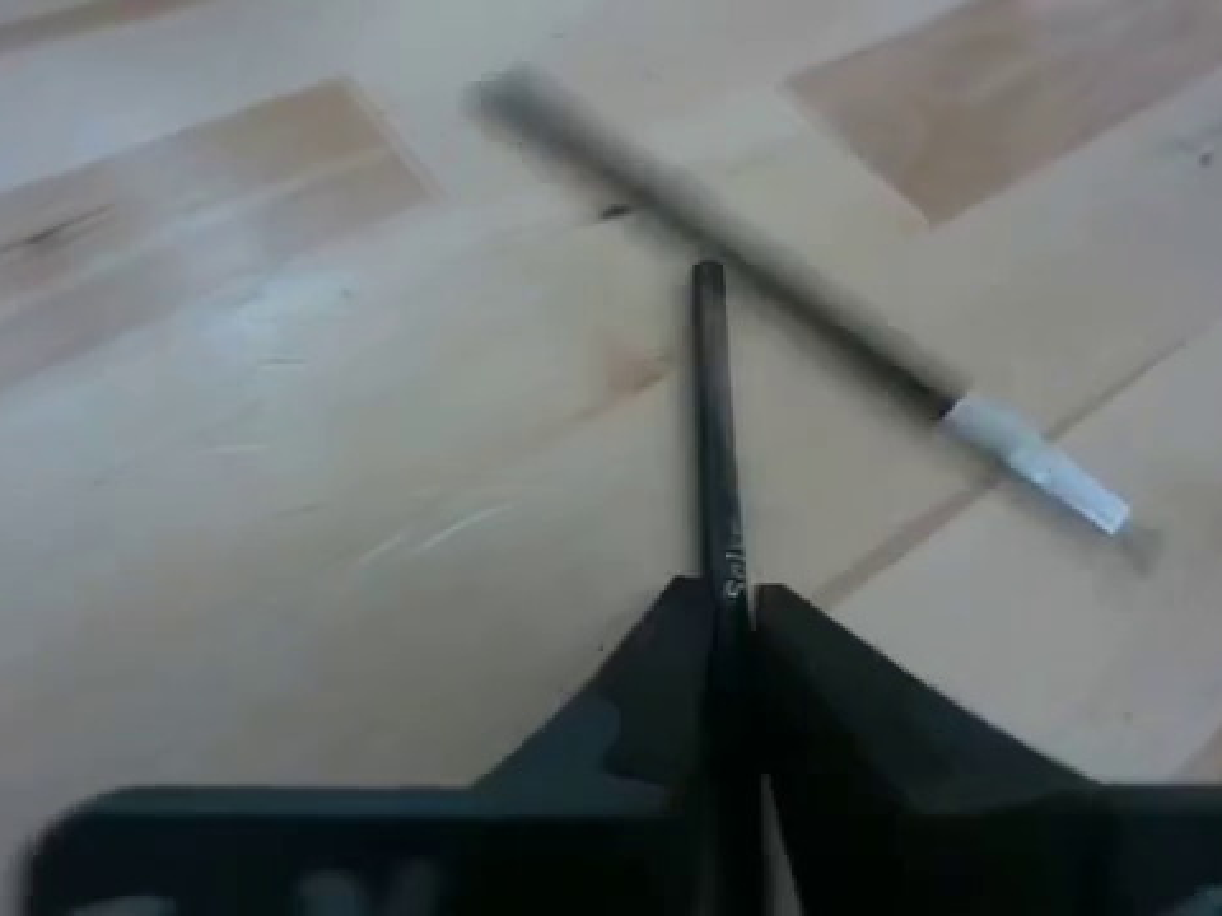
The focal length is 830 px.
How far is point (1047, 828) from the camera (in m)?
0.04
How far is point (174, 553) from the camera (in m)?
0.09
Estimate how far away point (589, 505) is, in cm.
9.1
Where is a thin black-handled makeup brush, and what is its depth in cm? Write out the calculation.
Position in the image: (528, 103)
Edges: (495, 82), (1153, 540)
Span in the image = sqrt((1153 - 495)^2 + (540 - 82)^2) = 802 px
Real span ≈ 11.0 cm
Distance from the camera = focal length * real span / span in the image = 830 * 11.0 / 802 = 11.4 cm
